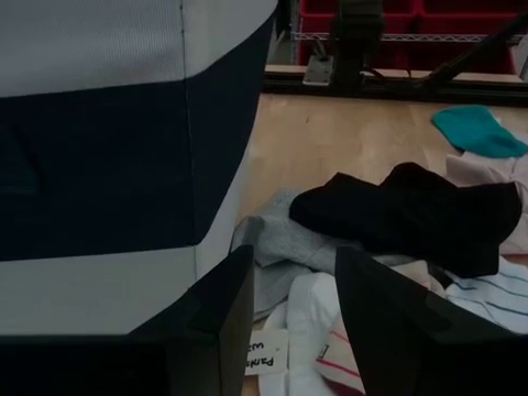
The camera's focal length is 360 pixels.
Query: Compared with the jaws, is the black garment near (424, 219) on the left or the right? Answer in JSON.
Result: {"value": "right"}
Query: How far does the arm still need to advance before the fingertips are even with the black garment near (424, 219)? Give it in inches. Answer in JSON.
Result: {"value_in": 8.1}
